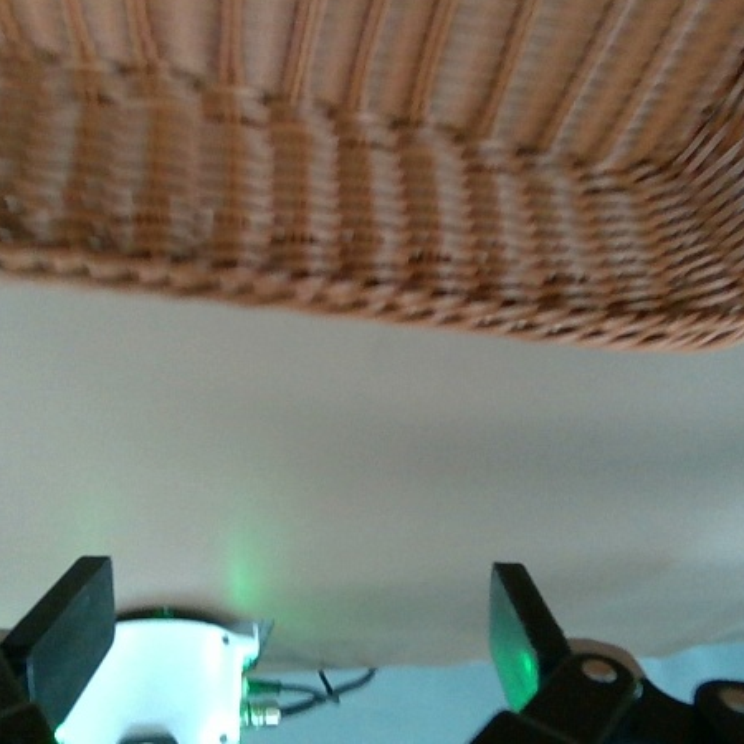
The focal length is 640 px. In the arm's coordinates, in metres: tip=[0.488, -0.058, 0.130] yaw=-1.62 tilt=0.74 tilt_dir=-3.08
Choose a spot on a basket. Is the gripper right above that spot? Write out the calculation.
Basket: pixel (339, 116)
Spot straight below the gripper: (279, 266)
Offset right in the picture ~ 0.025 m
Offset up in the picture ~ 0.066 m
Picture right, in the arm's axes = (cos(yaw), sin(yaw)) = (cos(-1.62), sin(-1.62)) = (-0.049, -0.999)
Picture up, in the arm's axes = (-sin(yaw), cos(yaw)) = (0.999, -0.049)
Move = offset right * picture right + offset up * picture up = 0.025 * (-0.049, -0.999) + 0.066 * (0.999, -0.049) = (0.065, -0.028) m
Target = tip + move = (0.488, -0.058) + (0.065, -0.028) = (0.553, -0.086) m
Distance to move = sqrt(0.065**2 + (-0.028)**2) = 0.071 m
Lined up (within 0.02 m)? 0.071 >= 0.02, so no
